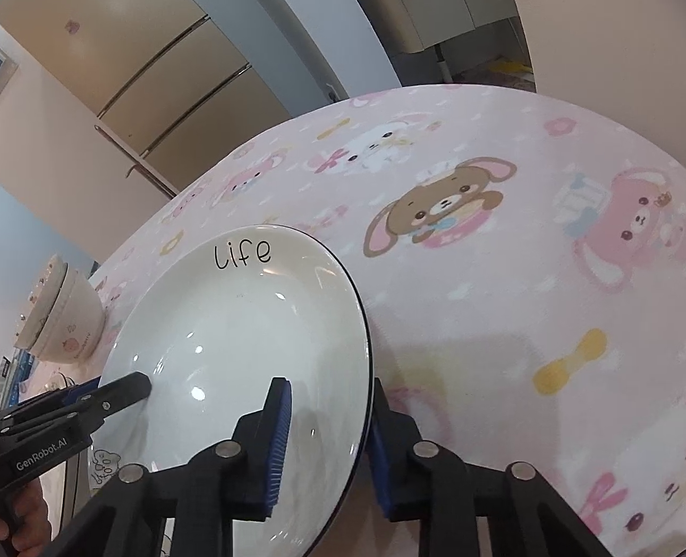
What is the true 3D distance from the stacked bowls at pixel (63, 326) to point (325, 128)?
Approximately 333 millimeters
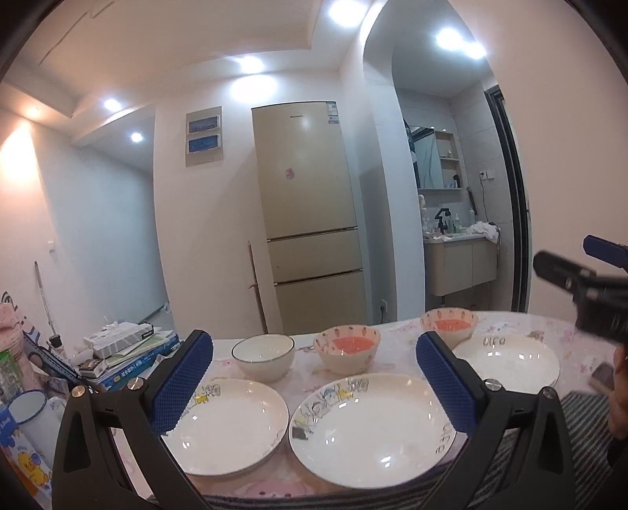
What is the true 3D distance from the table at pixel (306, 387) to the washbasin cabinet at pixel (459, 263)?
Approximately 1665 millimeters
